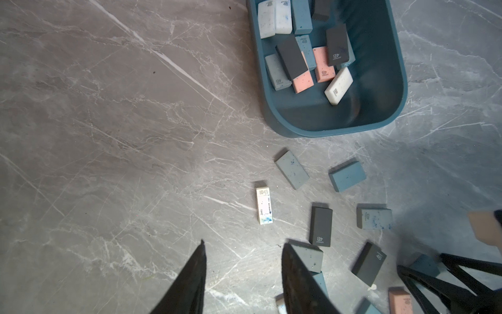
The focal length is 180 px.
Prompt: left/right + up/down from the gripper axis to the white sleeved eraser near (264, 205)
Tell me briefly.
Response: Move the gripper 2.4 cm right and 6.5 cm down.

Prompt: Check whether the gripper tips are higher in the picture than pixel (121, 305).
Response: Yep.

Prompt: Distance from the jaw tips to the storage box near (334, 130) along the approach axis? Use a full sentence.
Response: The approach depth from the fingertips to the storage box near (334, 130) is about 10.9 cm.

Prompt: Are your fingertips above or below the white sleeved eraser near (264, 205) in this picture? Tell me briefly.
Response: The fingertips appear below the white sleeved eraser near (264, 205) in the picture.

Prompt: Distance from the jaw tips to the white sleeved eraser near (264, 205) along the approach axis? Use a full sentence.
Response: The approach depth from the fingertips to the white sleeved eraser near (264, 205) is about 10.6 cm.

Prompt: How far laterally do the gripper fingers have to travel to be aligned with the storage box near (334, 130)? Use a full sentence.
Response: The side-to-side move that centers the gripper on the storage box near (334, 130) is 9.1 cm right.

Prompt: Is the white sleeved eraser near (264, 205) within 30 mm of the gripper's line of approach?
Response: Nope

